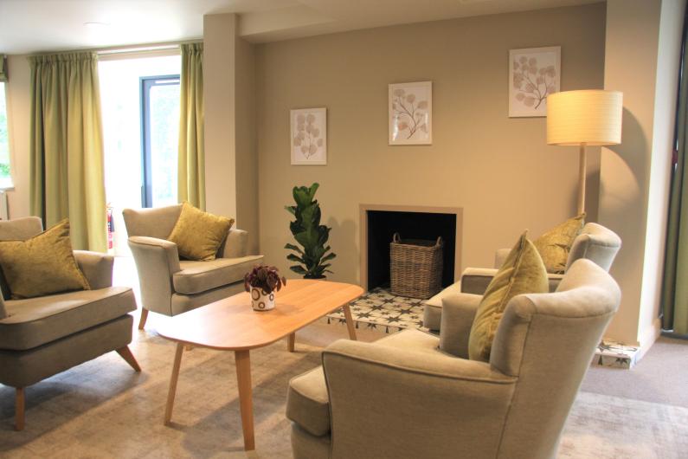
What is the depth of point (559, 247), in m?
2.795
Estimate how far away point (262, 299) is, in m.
2.750
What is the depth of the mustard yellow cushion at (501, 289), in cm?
158.5
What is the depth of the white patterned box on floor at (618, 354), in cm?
316.4
